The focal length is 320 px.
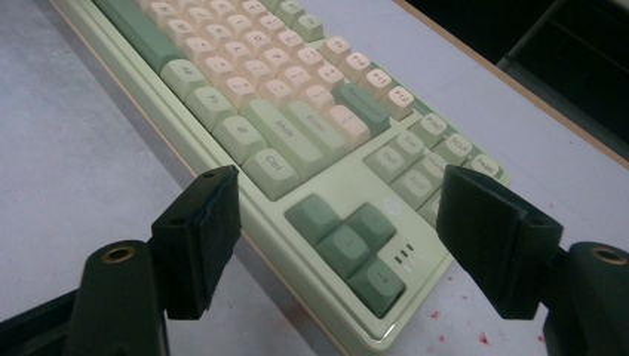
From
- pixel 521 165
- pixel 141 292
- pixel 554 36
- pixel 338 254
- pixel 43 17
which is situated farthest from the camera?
pixel 554 36

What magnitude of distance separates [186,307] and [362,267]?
3.09 inches

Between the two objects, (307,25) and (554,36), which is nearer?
(307,25)

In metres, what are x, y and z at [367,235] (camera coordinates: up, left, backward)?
(-0.025, -0.023, -0.140)

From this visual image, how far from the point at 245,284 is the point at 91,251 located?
61 mm

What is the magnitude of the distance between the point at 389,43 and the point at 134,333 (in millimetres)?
355

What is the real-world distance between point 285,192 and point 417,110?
0.385ft

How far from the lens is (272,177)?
142mm

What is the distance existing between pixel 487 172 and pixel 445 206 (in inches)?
4.17

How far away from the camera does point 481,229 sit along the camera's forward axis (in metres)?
0.080

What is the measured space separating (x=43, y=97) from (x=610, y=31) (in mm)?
1681

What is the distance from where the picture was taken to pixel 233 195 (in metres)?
0.092

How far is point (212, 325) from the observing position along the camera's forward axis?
0.124 meters

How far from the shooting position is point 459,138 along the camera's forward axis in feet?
0.628

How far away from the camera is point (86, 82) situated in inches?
6.90

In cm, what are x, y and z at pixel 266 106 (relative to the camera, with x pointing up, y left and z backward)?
(3.7, 2.4, -16.6)

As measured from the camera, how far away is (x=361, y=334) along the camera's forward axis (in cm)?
12.0

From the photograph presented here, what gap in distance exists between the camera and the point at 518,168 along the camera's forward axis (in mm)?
274

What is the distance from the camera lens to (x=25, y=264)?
0.379 feet

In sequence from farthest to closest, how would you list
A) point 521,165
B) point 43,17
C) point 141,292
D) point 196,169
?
point 521,165 > point 43,17 > point 196,169 > point 141,292

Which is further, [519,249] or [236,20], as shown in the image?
[236,20]

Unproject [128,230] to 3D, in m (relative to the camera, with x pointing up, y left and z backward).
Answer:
(-0.022, 0.078, -0.134)

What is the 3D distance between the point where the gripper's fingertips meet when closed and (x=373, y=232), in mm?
37

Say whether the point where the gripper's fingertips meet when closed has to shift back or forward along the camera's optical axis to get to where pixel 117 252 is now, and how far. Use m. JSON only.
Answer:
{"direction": "back", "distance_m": 0.047}

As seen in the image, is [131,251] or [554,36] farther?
[554,36]

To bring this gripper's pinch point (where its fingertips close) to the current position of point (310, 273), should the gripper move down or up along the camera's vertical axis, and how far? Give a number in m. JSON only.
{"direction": "down", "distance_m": 0.032}

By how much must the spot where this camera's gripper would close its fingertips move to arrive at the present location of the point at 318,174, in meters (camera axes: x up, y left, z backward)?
(0.008, 0.007, -0.046)
